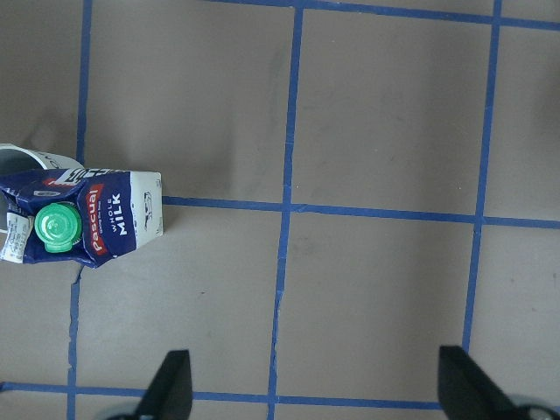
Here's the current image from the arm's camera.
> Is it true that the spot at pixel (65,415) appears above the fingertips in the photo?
no
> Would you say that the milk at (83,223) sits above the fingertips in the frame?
yes
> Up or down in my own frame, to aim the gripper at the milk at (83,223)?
up
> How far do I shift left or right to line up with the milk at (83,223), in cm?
left 17.2 cm
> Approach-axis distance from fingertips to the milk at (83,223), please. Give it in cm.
17.1 cm
